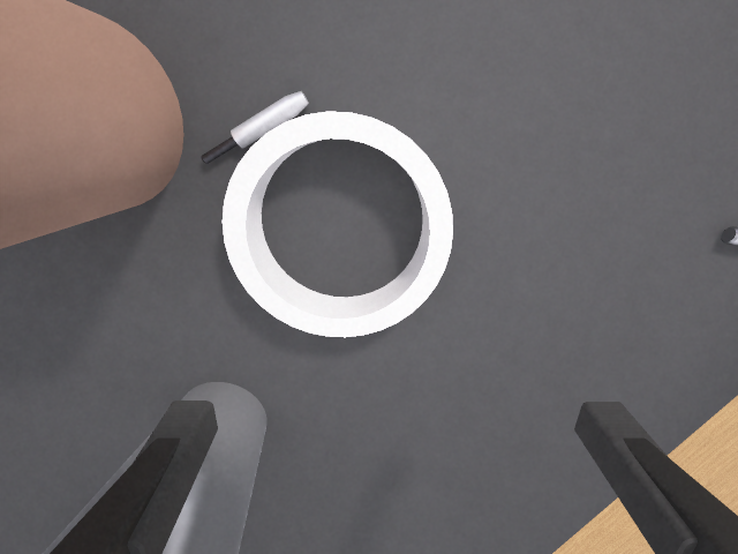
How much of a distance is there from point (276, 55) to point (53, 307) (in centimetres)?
16.9

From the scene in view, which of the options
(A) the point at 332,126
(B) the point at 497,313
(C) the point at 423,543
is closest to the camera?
(A) the point at 332,126

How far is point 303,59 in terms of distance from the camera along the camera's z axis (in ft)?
0.509

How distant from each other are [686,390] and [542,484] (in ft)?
0.324

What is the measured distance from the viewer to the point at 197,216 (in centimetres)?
17.9

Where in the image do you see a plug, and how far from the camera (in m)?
(260, 125), 0.156 m

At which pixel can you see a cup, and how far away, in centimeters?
[217,479], 15.7 centimeters

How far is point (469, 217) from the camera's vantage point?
0.178 metres

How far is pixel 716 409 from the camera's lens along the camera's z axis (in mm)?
216

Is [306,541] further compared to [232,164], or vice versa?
[306,541]

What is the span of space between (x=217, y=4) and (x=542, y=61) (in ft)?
0.432

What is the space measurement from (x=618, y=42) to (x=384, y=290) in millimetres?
141

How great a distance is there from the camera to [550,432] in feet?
0.732

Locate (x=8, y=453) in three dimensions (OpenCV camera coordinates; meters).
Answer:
(-0.220, 0.107, 0.232)

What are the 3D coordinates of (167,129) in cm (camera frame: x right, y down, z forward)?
(-8.1, -5.9, 15.2)

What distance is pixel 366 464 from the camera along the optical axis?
9.18 inches

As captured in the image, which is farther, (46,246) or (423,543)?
(423,543)

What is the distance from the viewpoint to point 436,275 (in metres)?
0.163

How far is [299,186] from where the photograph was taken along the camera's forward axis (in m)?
0.173
